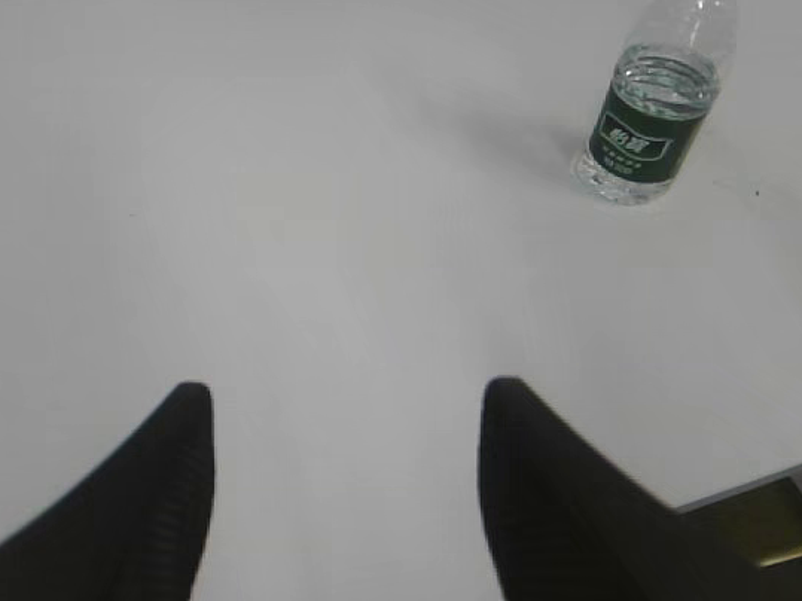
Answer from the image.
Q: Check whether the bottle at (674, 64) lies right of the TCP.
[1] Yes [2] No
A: 1
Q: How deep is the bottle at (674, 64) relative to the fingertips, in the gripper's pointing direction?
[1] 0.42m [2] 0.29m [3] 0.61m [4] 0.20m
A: 2
